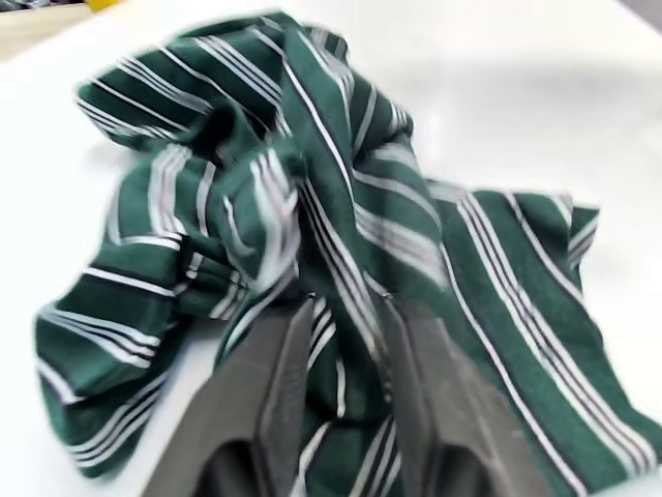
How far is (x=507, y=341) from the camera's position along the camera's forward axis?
4.30 inches

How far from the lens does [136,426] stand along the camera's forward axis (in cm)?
11.1

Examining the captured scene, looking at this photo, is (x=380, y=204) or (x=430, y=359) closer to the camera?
(x=430, y=359)

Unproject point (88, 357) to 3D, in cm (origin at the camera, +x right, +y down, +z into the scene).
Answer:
(-7.9, 2.8, 9.9)

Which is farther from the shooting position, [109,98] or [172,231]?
[109,98]

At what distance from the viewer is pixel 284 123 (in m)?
0.113

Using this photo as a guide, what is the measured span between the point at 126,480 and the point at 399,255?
120 millimetres

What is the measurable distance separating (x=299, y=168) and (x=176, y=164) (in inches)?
2.42

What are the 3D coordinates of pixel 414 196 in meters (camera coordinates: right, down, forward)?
(0.027, -0.026, 0.111)

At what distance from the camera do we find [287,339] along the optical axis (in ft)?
0.229

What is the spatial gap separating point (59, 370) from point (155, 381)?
0.031 m

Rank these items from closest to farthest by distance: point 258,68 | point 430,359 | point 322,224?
1. point 430,359
2. point 322,224
3. point 258,68

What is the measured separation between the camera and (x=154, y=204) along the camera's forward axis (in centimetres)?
11.9

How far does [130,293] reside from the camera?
0.103 meters

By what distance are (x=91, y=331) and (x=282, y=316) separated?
6.9 centimetres

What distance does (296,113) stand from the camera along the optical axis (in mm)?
109

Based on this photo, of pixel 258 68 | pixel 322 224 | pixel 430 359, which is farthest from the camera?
pixel 258 68

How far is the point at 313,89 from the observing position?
4.24 inches

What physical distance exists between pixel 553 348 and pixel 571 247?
42mm

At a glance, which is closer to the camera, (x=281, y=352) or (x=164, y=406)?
(x=281, y=352)

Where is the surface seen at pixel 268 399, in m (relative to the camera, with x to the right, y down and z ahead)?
(-0.013, 0.025, 0.059)

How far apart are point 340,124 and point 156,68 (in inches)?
4.60

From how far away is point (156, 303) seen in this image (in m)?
0.105
